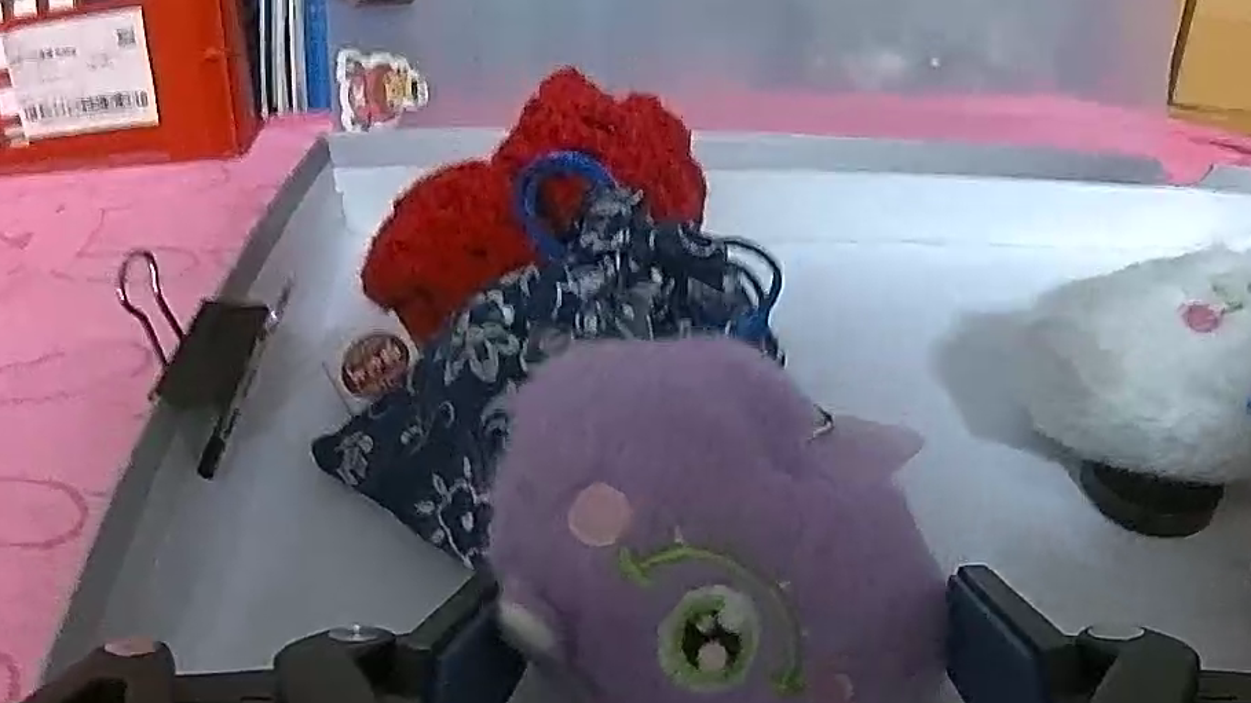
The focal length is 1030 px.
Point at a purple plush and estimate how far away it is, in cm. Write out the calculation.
Position in the image: (705, 552)
Opposite edges: (498, 578), (934, 559)
Apparent size = sqrt((934 - 498)^2 + (578 - 559)^2) = 436 px
True size ≈ 6.3 cm
Distance from the camera = focal length * true size / apparent size = 1030 * 6.3 / 436 = 14.9 cm
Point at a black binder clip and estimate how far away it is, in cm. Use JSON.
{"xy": [208, 372], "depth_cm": 17.9}
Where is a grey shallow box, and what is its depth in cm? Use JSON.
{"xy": [911, 255], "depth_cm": 28.4}
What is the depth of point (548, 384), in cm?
15.8
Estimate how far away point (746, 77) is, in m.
0.363
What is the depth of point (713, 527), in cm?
14.4
